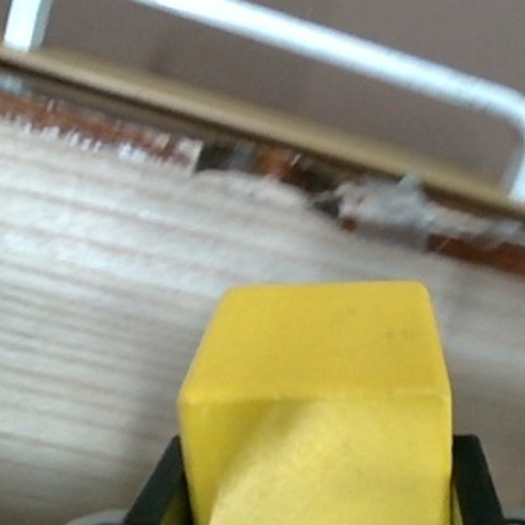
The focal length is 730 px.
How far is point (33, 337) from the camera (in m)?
0.260
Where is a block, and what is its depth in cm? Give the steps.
Position in the image: (316, 397)
Edges: (183, 449), (449, 441)
Span in the image = √((449 − 183)² + (449 − 441)²) = 266 px
Actual span ≈ 5.0 cm
Distance = focal length × actual span / span in the image = 730 × 5.0 / 266 = 13.7 cm
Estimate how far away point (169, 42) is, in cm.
35.2
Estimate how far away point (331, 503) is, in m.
0.140
